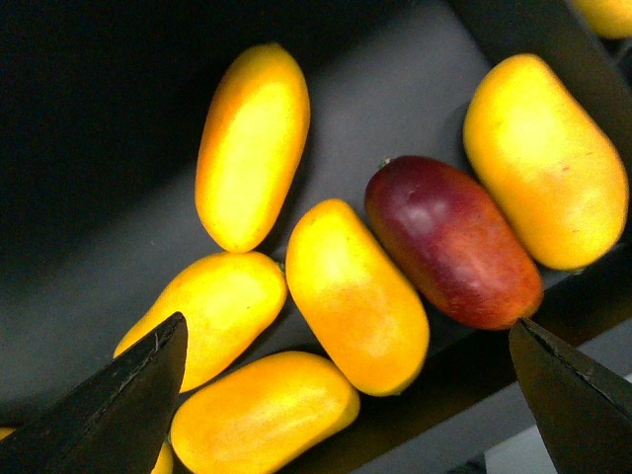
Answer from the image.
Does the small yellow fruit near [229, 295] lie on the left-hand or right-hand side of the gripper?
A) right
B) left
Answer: B)
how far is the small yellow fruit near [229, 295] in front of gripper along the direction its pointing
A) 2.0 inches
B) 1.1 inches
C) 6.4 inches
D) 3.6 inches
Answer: D)
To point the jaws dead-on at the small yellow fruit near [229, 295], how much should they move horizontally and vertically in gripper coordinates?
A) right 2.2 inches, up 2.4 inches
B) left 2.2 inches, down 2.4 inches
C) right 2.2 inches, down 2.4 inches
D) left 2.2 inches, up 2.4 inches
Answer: B)
